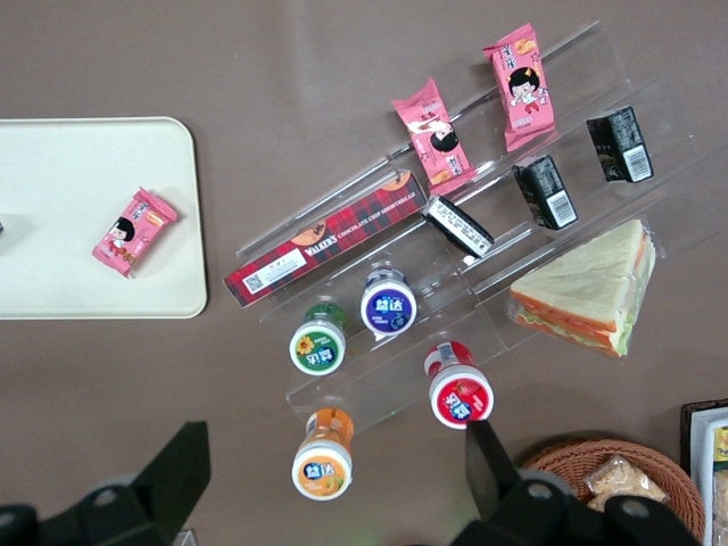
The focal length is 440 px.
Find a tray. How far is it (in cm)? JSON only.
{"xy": [72, 175], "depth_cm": 57.4}
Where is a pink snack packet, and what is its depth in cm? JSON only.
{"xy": [130, 238], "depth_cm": 55.4}
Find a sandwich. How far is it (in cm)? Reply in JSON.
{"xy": [582, 298], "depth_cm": 36.6}
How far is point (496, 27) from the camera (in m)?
0.53
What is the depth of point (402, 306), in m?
0.43
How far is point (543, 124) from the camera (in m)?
0.49
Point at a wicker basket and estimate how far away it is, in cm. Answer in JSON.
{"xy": [575, 460], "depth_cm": 60.9}
